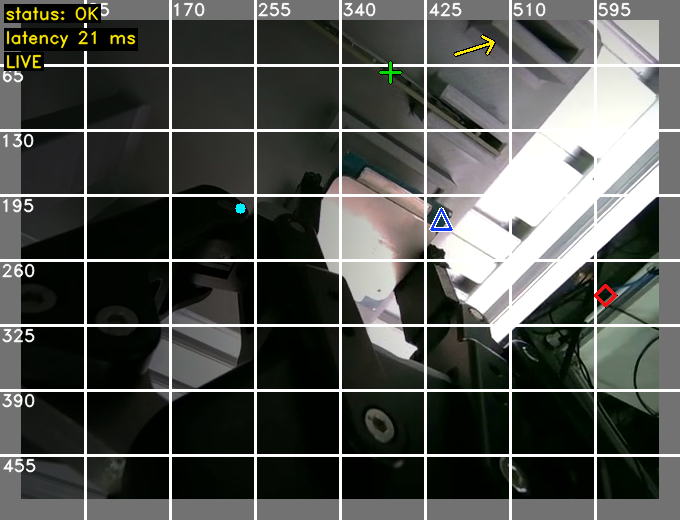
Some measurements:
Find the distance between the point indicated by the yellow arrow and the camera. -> approx. 5.7 inches
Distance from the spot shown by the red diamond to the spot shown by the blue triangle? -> approx. 40.3 inches
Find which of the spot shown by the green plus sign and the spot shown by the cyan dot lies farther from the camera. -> the spot shown by the green plus sign
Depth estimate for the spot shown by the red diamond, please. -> approx. 37.5 inches
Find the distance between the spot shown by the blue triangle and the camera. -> approx. 5.6 inches
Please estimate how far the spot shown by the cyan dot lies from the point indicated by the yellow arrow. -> approx. 4.4 inches
